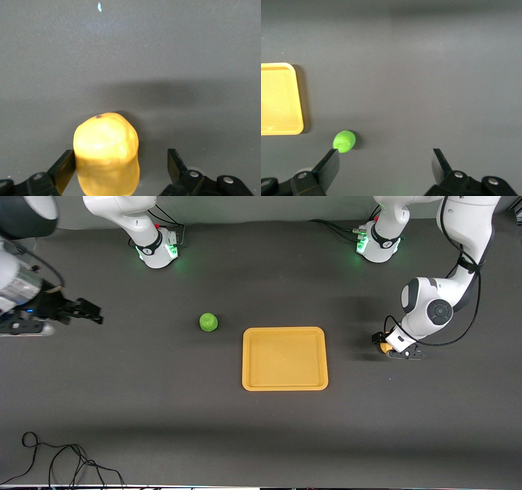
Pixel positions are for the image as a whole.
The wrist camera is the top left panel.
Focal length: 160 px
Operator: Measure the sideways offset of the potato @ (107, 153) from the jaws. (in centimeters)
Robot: left by 1.0 cm
